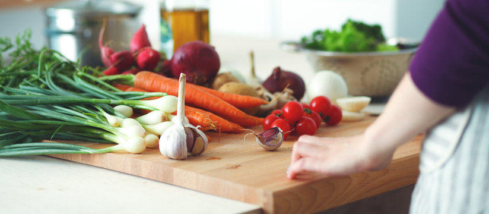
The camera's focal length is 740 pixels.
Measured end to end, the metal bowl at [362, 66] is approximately 21.7cm.
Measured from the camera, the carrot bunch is 105.4cm away.
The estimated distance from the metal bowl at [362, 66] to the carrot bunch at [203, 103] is 33.0cm.
